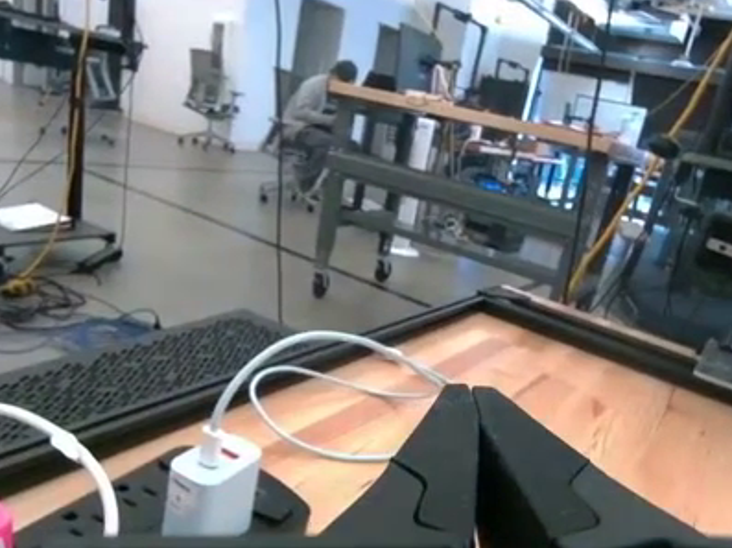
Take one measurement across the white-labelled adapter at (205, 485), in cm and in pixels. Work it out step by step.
True span ≈ 4.1 cm
Edges: (170, 480), (254, 492)
Span in the image = √((254 − 170)² + (492 − 480)²) = 85 px
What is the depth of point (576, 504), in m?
0.064
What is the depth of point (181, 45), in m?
4.609
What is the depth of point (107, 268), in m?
2.760
